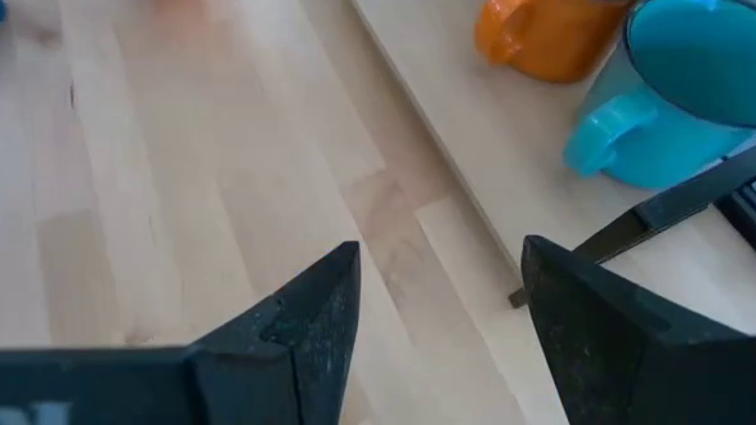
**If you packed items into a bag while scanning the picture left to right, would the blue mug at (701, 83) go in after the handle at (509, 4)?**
yes

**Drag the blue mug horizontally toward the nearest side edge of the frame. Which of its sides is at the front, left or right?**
right

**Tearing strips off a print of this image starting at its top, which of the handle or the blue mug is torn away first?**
the handle

